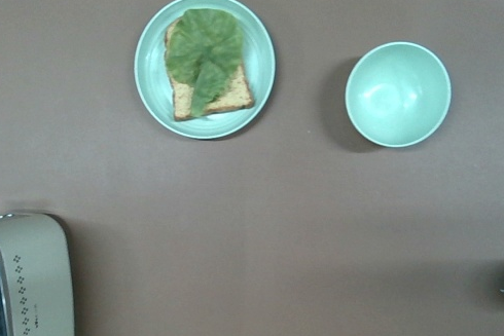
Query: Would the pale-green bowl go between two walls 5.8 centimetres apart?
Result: Nope
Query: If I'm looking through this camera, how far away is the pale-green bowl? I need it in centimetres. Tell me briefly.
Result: Around 56.0 centimetres.
